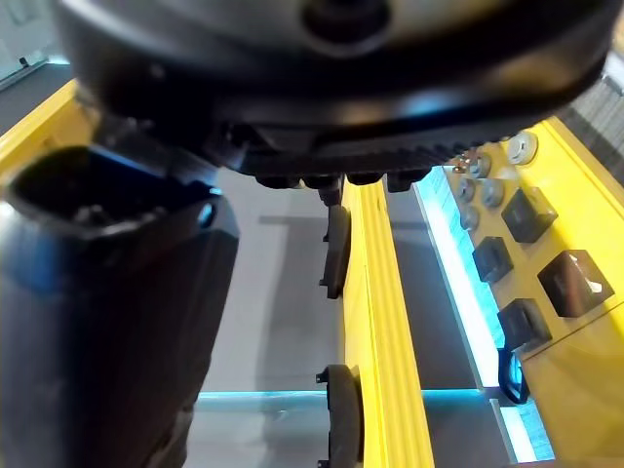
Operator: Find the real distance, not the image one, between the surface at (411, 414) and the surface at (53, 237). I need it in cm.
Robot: 34.7 cm.
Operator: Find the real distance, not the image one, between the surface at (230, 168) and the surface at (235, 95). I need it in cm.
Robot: 2.3 cm.
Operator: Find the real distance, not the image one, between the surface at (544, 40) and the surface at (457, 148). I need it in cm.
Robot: 2.2 cm.
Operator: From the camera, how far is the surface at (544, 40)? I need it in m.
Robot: 0.044 m.
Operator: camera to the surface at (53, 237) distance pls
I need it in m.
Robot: 0.040 m.
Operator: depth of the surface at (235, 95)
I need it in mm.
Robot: 48 mm.
